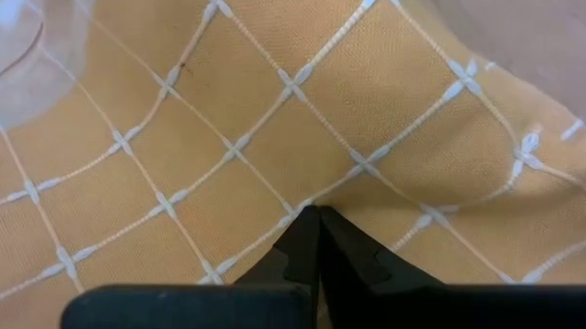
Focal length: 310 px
### what depth is the point at (361, 48) at
1. 0.09 m
2. 0.14 m
3. 0.05 m
4. 0.07 m
1. 0.09 m

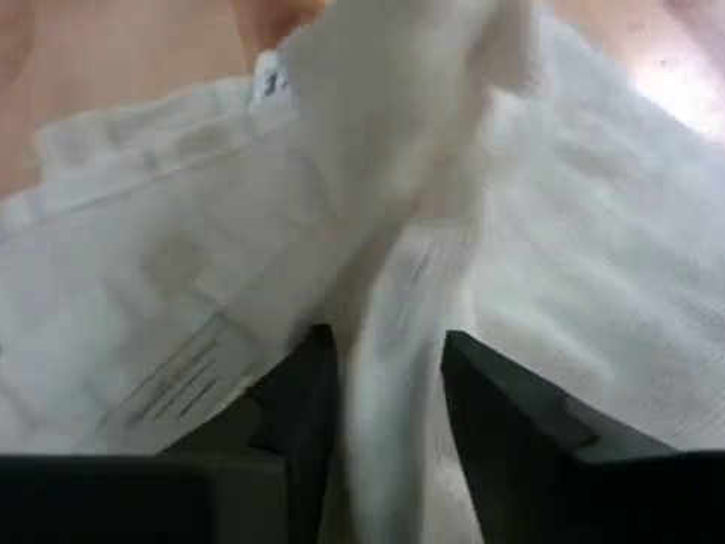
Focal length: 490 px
### what depth is the point at (618, 325) at
1. 0.09 m
2. 0.17 m
2. 0.17 m

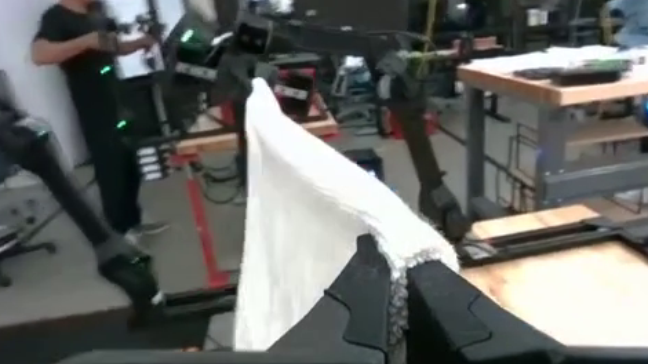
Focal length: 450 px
### what depth is the point at (410, 305) at
1. 0.12 m
2. 0.19 m
3. 0.08 m
3. 0.08 m

